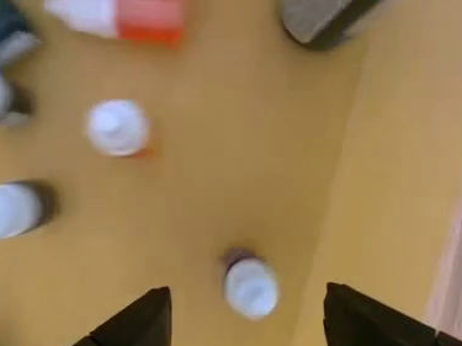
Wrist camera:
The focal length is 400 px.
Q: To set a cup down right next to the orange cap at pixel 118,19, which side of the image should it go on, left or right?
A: left
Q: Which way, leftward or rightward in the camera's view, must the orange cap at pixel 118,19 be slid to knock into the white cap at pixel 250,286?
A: rightward
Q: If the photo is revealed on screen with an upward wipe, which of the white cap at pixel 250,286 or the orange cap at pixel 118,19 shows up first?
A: the white cap
